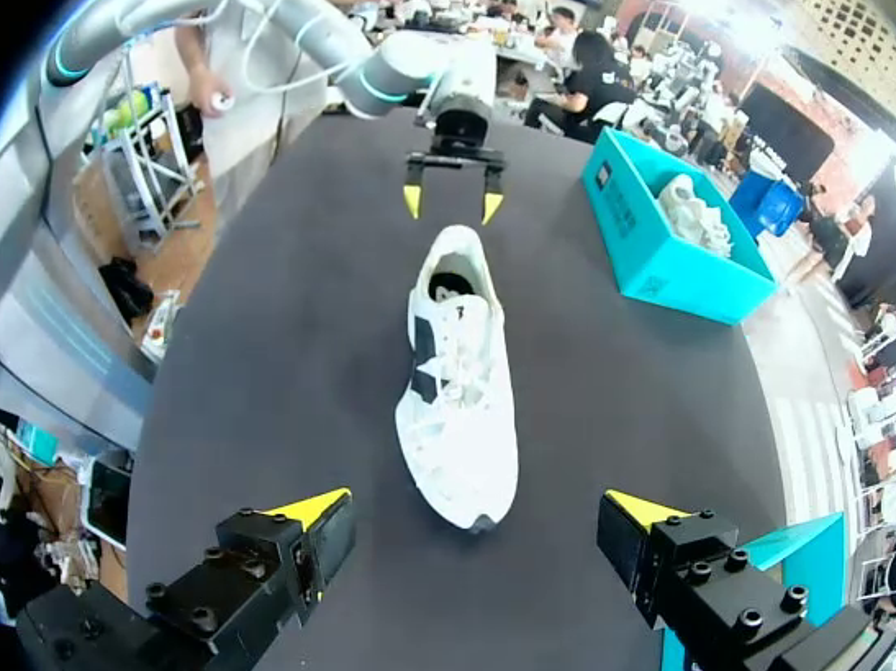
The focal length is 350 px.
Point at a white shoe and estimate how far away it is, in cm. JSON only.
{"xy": [464, 387], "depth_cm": 29.0}
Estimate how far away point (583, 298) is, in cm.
48.2
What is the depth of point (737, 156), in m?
3.546
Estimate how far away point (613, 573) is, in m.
0.314
